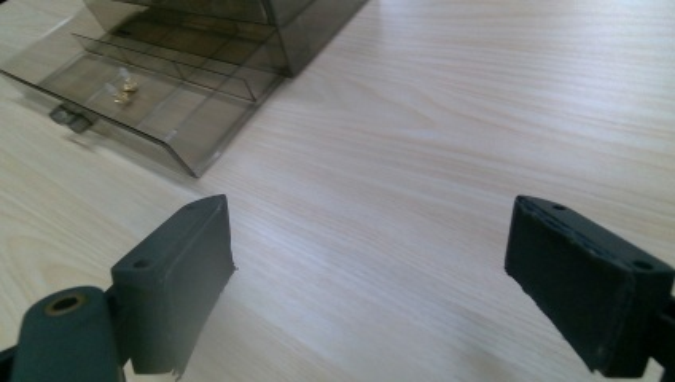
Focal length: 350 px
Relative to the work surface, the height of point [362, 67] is 0 mm.
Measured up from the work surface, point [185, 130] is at 26 mm.
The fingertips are 48 mm off the work surface.
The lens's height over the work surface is 143 mm.
